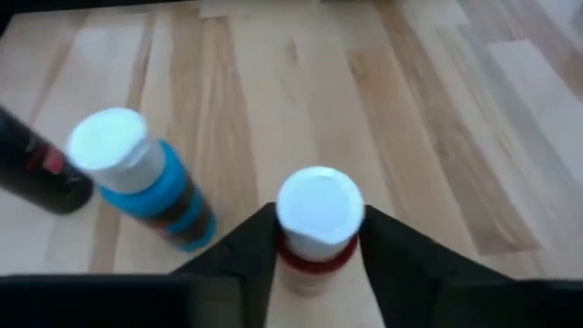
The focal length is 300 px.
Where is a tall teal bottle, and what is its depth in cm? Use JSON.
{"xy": [130, 160], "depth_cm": 10.3}
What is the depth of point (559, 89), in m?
0.244
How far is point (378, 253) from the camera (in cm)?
8.6
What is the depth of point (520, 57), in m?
0.262
